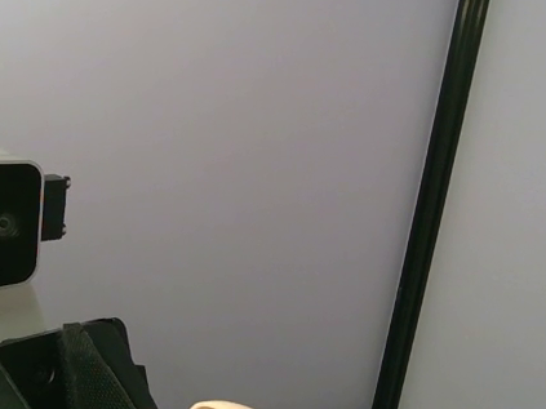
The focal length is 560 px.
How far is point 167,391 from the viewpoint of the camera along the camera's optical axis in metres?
0.762

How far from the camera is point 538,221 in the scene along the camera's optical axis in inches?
29.85

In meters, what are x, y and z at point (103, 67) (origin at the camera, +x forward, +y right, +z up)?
(0.619, -0.193, 0.157)

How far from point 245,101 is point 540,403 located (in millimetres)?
521

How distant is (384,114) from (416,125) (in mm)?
64

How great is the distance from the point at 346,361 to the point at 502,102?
442mm

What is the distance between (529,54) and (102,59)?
541 mm

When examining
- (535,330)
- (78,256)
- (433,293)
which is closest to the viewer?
(78,256)

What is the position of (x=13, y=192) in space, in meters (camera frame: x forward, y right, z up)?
(0.164, -0.081, 0.004)

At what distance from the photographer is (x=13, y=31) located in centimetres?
56.1

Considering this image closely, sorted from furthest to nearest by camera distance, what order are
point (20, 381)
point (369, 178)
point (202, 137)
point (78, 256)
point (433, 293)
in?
point (433, 293) → point (369, 178) → point (202, 137) → point (78, 256) → point (20, 381)

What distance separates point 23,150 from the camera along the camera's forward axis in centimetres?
59.4

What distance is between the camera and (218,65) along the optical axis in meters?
0.689

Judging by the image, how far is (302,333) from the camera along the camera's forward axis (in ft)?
2.806

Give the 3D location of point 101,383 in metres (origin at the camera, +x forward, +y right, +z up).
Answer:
(0.155, -0.049, -0.052)

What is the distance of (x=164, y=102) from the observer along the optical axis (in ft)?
2.181

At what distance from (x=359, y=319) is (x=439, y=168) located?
0.849 ft

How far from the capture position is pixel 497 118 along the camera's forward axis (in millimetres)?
816

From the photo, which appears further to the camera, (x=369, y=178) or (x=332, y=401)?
(x=332, y=401)

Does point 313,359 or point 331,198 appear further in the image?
point 313,359

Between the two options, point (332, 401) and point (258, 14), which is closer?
point (258, 14)

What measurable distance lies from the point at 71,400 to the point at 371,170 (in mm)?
725

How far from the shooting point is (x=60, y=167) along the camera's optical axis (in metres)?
0.619
